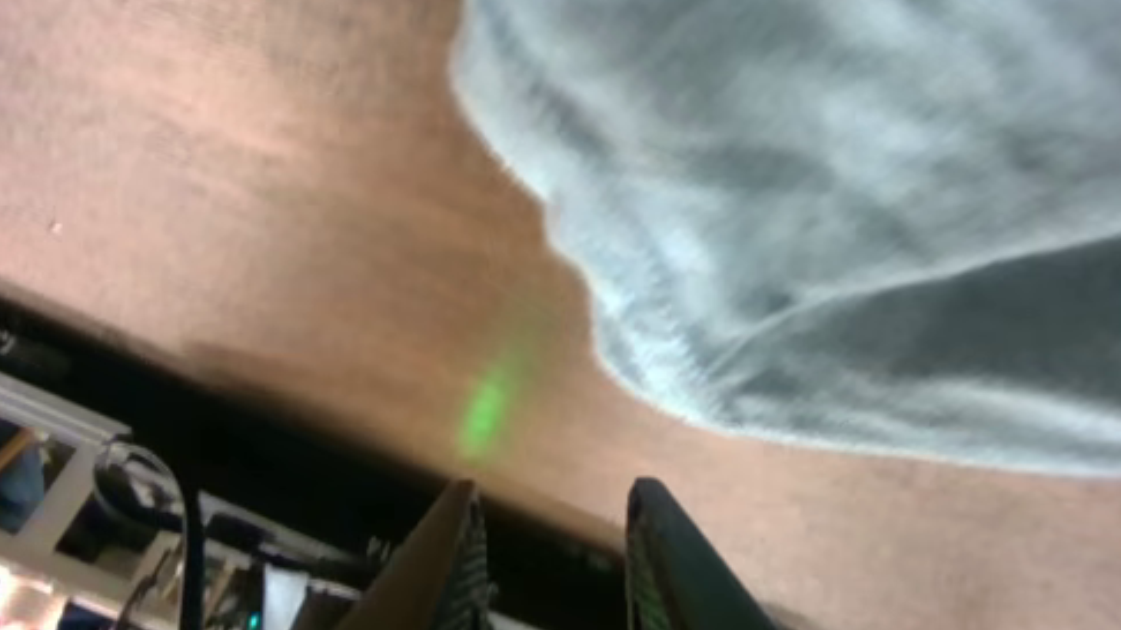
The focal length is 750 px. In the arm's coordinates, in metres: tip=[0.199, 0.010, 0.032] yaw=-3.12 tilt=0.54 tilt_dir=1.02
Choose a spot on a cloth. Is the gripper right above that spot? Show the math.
Cloth: pixel (875, 77)
Where the gripper would land: (634, 280)
Offset right in the picture: about 0.023 m
Offset up in the picture: about 0.044 m
Picture right, in the arm's axes = (cos(yaw), sin(yaw)) = (cos(-3.12), sin(-3.12)) = (-1.000, -0.022)
Picture up, in the arm's axes = (-sin(yaw), cos(yaw)) = (0.022, -1.000)
Move = offset right * picture right + offset up * picture up = 0.023 * (-1.000, -0.022) + 0.044 * (0.022, -1.000) = (-0.022, -0.045) m
New position = tip + move = (0.199, 0.010) + (-0.022, -0.045) = (0.177, -0.035) m
Length of the move = sqrt((-0.022)^2 + (-0.045)^2) = 0.050 m
Lined up (within 0.02 m)? 0.050 >= 0.02, so no
